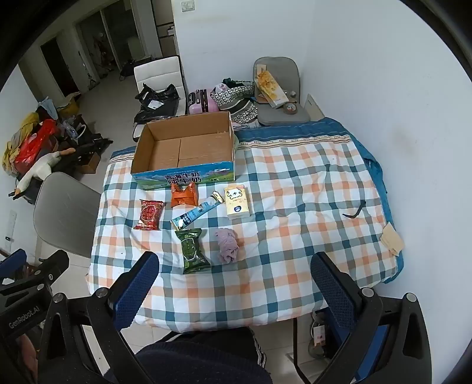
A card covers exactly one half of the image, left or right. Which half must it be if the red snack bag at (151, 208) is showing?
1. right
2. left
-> 1
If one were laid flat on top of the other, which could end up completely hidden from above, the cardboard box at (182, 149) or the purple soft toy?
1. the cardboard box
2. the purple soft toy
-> 2
